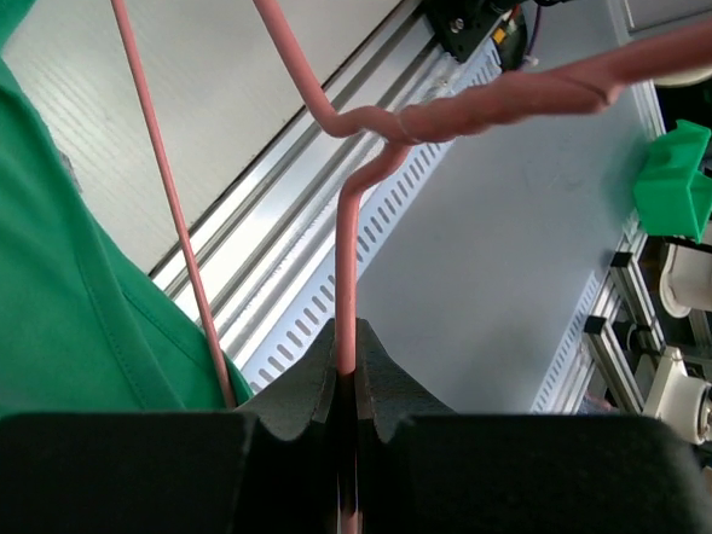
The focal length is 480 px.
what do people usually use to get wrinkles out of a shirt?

an iron or a steamer

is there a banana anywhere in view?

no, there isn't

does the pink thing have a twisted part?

yes, it does

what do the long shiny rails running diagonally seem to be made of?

metal, probably aluminum

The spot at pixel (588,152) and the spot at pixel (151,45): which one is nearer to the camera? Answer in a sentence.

Of the spot at pixel (588,152) and the spot at pixel (151,45), nearest the camera position is the spot at pixel (151,45).

